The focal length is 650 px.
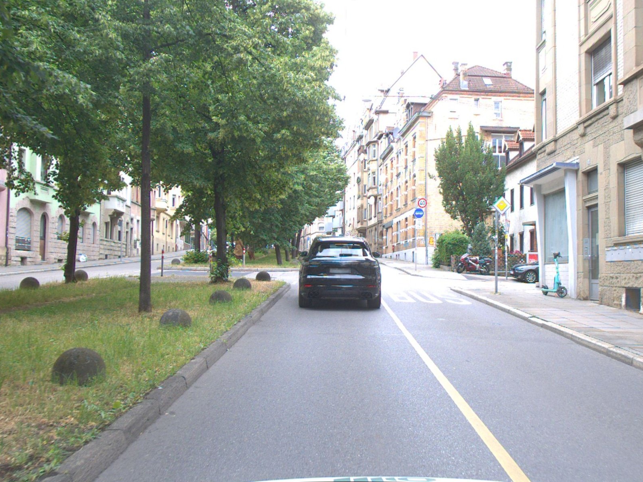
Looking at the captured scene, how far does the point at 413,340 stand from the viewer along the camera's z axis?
1027 centimetres

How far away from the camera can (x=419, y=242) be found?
53.3 metres

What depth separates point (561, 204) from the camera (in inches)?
769

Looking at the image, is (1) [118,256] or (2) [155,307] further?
(1) [118,256]

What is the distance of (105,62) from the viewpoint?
34.9ft

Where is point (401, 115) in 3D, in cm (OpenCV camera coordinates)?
(774, -1161, 6238)

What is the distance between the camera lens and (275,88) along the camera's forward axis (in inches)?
490

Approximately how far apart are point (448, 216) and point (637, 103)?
40.0 m

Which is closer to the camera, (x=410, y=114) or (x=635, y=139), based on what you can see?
(x=635, y=139)

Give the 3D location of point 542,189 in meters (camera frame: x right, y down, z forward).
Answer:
(7.27, -1.61, 21.02)

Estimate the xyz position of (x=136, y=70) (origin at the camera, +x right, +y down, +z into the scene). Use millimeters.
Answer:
(-3109, -2732, 11073)

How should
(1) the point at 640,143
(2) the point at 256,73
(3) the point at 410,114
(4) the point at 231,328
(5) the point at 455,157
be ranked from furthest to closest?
1. (3) the point at 410,114
2. (5) the point at 455,157
3. (1) the point at 640,143
4. (2) the point at 256,73
5. (4) the point at 231,328

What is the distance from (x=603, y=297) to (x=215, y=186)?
11.5 m

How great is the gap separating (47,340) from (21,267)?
1294 inches

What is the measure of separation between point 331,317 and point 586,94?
9.59 metres

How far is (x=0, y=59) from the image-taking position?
19.2 feet

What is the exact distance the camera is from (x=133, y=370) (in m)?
6.94

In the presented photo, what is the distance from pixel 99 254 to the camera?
1986 inches

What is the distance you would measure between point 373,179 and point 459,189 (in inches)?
1371

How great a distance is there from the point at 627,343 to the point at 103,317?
27.7 ft

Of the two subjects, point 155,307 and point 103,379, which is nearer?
point 103,379

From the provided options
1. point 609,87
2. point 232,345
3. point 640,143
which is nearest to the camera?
point 232,345

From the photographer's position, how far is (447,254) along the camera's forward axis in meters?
39.3
